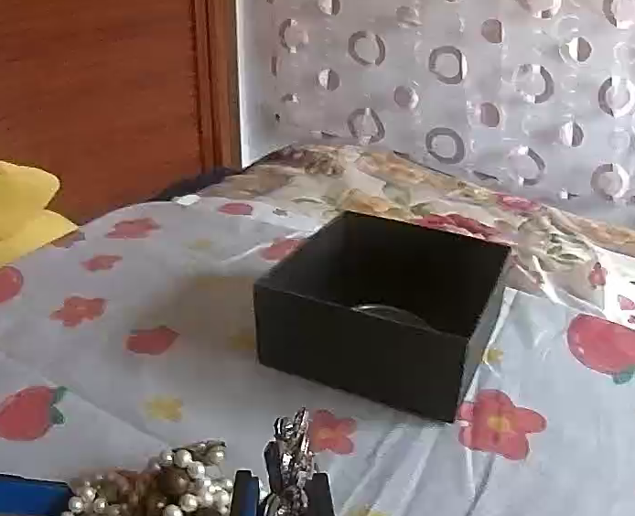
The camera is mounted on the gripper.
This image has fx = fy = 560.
Compute the depth of the surface at [175, 424] in camera coordinates. Reply in plain English. Answer: The surface at [175, 424] lies at roughly 0.29 m from the camera.
Compute the depth of the surface at [494, 87] in camera coordinates. Reply in plain English. Answer: The surface at [494, 87] lies at roughly 1.97 m from the camera.
Compute the depth of the surface at [495, 19] in camera coordinates. Reply in plain English. Answer: The surface at [495, 19] lies at roughly 1.86 m from the camera.
Compute the depth of the surface at [540, 514] in camera coordinates. Reply in plain English. Answer: The surface at [540, 514] lies at roughly 0.24 m from the camera.
Compute the depth of the surface at [474, 52] in camera coordinates. Reply in plain English. Answer: The surface at [474, 52] lies at roughly 1.95 m from the camera.
